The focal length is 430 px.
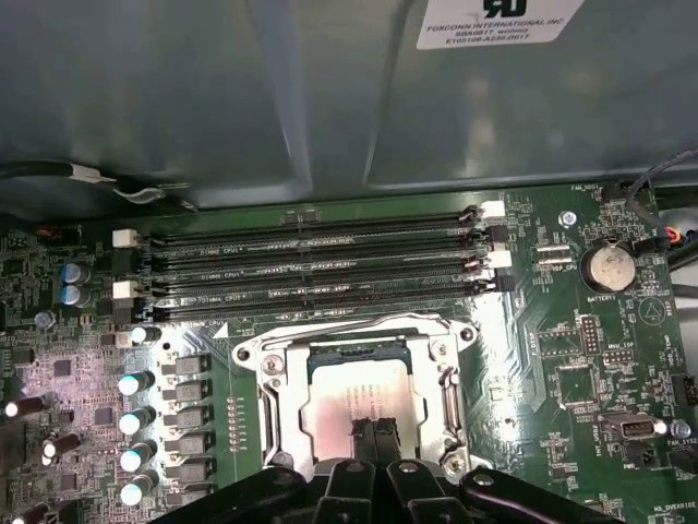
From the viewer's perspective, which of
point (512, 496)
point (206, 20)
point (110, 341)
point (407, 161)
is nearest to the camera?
point (206, 20)

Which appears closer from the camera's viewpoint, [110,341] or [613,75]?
[613,75]

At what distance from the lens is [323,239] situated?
18.6 cm

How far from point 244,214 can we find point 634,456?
0.638ft

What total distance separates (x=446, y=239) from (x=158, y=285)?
0.400ft

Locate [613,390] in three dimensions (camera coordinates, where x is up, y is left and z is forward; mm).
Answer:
(-53, -115, 185)

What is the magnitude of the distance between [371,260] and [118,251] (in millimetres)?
102

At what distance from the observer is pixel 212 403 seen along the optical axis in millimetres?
177

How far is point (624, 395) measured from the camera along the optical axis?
184 millimetres

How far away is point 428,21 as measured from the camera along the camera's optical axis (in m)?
0.083

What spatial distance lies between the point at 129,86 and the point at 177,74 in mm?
13

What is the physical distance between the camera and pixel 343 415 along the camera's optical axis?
17.2 centimetres

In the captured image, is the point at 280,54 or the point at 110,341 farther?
the point at 110,341

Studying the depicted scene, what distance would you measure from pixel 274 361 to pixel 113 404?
0.069 meters

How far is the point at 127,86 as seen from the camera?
9.8cm

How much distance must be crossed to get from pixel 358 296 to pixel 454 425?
6.5cm

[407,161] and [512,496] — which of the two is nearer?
[512,496]

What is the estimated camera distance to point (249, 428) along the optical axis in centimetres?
17.7

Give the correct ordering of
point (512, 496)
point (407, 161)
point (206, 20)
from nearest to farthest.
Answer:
1. point (206, 20)
2. point (512, 496)
3. point (407, 161)

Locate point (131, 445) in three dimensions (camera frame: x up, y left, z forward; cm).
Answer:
(-7.3, 8.7, 17.4)

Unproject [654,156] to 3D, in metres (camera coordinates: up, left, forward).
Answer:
(0.045, -0.127, 0.176)

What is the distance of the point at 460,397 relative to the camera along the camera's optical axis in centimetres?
17.7

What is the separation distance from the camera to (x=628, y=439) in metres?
0.169
